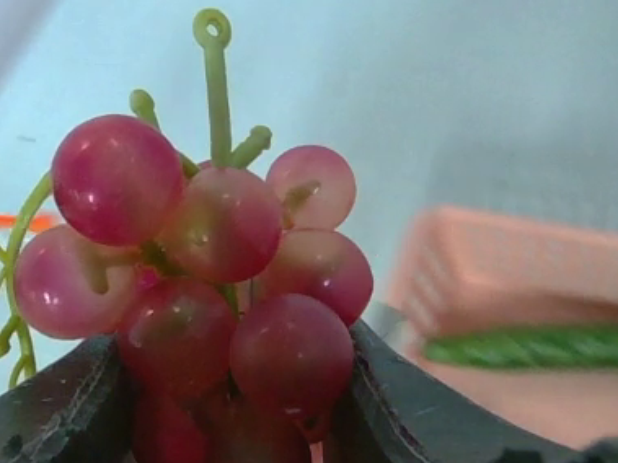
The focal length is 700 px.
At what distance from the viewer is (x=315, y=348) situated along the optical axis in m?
0.103

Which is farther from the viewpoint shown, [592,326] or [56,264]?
[592,326]

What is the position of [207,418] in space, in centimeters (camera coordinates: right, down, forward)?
(-1.6, 3.0, 11.0)

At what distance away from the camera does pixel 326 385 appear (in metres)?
0.104

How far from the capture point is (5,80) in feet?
2.403

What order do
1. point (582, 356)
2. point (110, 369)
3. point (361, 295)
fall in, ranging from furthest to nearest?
point (582, 356)
point (361, 295)
point (110, 369)

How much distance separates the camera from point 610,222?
45.3cm

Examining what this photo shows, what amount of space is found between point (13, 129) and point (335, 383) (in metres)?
0.672

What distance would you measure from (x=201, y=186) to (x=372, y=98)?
0.462 m

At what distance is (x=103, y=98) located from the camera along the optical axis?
2.179 feet

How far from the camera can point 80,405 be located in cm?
8.6

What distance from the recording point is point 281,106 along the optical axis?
584mm

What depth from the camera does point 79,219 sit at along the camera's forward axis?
0.104m

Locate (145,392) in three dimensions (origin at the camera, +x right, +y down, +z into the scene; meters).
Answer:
(-0.026, 0.026, 0.111)

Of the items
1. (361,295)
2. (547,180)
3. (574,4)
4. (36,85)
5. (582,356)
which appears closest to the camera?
(361,295)

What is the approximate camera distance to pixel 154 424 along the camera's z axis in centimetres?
11.0

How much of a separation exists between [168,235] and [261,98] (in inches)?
19.67

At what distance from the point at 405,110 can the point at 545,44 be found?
109 millimetres

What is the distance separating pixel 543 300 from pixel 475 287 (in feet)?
0.136

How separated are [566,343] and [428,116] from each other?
20.6 cm

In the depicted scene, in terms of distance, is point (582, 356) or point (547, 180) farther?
point (547, 180)

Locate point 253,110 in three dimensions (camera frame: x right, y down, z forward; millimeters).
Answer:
(-48, -103, 593)

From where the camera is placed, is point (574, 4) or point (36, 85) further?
point (36, 85)
